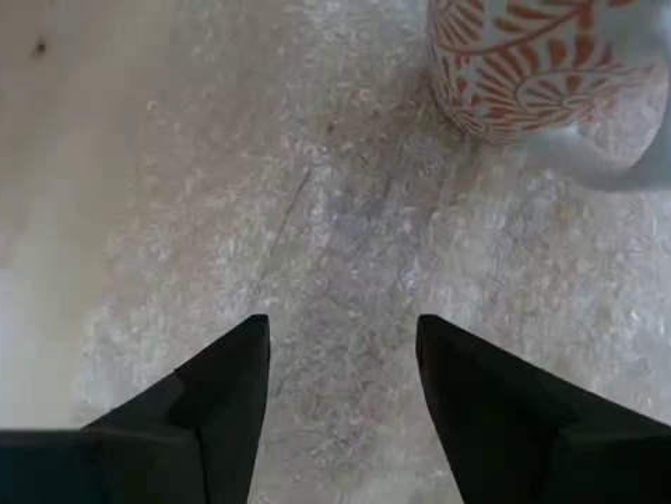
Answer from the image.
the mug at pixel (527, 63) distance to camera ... 108 millimeters
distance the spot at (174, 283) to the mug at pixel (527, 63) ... 141 millimeters
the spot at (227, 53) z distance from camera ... 194 millimeters
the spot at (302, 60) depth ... 191 millimeters
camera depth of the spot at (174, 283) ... 178 millimeters
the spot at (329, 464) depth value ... 163 millimeters
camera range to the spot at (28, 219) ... 187 millimeters
